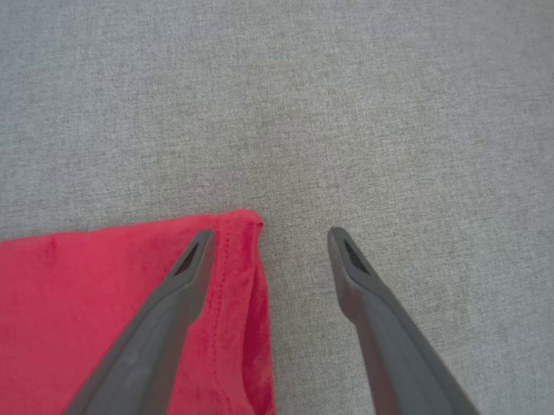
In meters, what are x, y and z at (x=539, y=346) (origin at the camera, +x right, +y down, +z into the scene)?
(0.126, 0.066, 0.123)

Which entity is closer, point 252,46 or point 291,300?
point 291,300

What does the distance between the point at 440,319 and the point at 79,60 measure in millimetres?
212

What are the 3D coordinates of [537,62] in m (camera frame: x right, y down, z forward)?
(0.142, -0.080, 0.150)

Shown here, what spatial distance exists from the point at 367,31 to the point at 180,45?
94 millimetres

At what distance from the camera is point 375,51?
146 millimetres

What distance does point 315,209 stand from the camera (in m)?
0.13

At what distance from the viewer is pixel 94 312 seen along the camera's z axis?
0.13 m

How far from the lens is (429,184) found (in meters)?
0.13

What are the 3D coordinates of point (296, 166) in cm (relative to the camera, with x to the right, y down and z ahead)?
(0.9, -1.9, 13.2)

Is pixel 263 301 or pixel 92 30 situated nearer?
pixel 263 301

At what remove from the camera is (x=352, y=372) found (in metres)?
0.12

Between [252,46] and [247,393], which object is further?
[252,46]

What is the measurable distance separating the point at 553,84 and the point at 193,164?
194 millimetres

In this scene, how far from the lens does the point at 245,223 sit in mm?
124

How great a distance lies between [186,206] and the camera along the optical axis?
0.13 metres

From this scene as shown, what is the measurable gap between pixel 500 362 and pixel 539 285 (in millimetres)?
42

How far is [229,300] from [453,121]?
13.9cm

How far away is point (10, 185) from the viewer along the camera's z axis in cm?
12.8

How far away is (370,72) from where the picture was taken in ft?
0.47

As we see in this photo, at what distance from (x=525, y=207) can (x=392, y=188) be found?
6.9 cm
